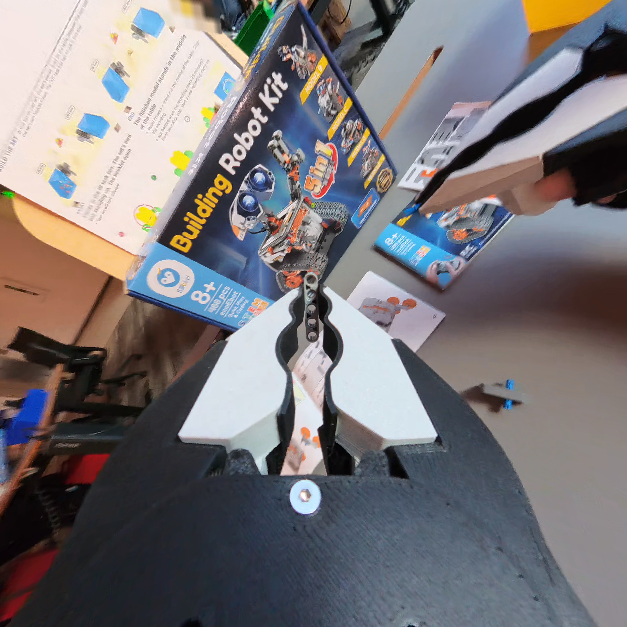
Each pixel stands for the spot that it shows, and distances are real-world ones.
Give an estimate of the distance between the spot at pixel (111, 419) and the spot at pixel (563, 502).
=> 344.8 centimeters
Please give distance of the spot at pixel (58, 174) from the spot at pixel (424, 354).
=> 47.3 centimeters
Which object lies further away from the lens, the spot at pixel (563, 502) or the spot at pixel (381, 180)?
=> The spot at pixel (381, 180)
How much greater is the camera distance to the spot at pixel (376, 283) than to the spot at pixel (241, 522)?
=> 30.3 centimeters
